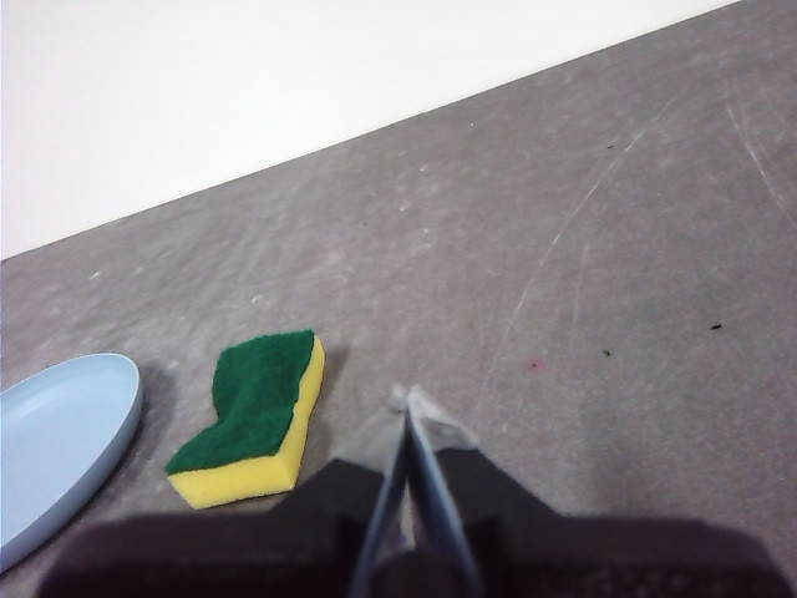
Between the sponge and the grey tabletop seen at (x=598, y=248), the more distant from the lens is the grey tabletop.
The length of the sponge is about 0.110 metres.
